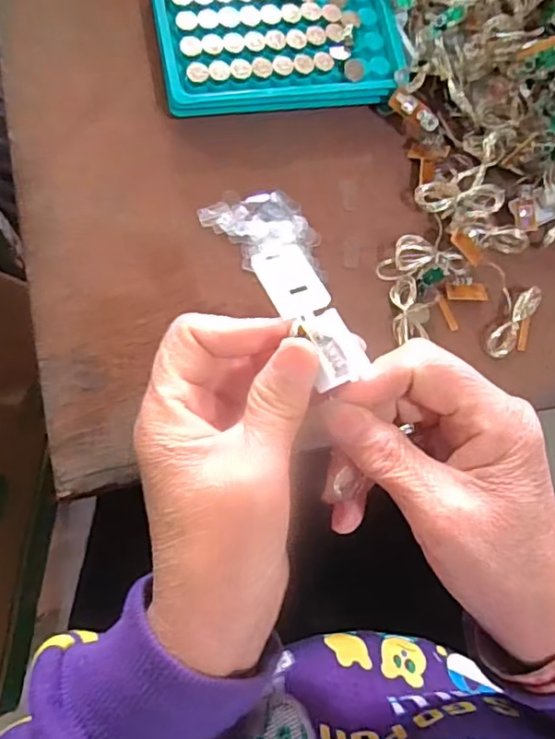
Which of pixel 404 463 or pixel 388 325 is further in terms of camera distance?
pixel 388 325

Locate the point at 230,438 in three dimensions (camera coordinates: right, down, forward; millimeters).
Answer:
(-16, 24, 203)

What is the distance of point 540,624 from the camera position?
20.0 centimetres

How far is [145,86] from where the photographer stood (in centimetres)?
33.5

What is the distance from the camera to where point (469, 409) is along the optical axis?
200 mm

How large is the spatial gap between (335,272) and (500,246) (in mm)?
98

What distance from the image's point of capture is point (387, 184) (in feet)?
1.12

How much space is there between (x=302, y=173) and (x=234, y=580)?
230mm

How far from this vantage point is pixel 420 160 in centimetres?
33.9

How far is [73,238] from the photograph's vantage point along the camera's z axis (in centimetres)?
30.4

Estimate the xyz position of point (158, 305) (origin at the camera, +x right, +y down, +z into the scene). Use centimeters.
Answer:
(-6.2, -3.3, 30.6)

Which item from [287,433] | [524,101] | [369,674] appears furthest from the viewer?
[524,101]

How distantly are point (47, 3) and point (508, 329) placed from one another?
12.53 inches

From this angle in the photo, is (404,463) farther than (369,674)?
No

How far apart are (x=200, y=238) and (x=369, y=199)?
0.322 feet

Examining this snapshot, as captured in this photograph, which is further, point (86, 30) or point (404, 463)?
point (86, 30)

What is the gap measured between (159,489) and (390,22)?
299 mm

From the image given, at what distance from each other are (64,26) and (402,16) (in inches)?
7.61

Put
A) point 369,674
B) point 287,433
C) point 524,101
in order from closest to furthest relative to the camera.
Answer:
point 287,433
point 369,674
point 524,101

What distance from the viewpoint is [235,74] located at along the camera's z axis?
1.046ft

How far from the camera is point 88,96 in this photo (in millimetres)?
328

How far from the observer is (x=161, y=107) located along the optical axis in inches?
13.11

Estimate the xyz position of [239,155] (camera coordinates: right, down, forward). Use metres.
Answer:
(-0.021, -0.118, 0.331)
